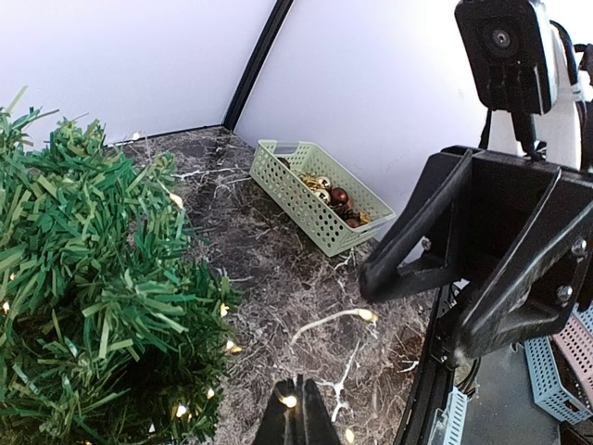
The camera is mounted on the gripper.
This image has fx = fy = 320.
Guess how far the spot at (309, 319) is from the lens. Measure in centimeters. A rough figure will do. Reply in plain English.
The spot at (309, 319) sits 46 centimeters from the camera.
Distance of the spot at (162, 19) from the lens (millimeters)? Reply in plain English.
Looking through the camera, the spot at (162, 19) is about 493 millimeters away.
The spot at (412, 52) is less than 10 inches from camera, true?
No.
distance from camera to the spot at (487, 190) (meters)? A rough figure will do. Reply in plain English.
The camera sees the spot at (487, 190) at a depth of 0.13 meters.
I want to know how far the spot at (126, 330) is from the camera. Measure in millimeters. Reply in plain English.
The distance between the lens and the spot at (126, 330) is 81 millimeters.
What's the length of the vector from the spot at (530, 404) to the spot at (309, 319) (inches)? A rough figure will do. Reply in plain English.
A string stretched from the spot at (530, 404) to the spot at (309, 319) would measure 23 inches.
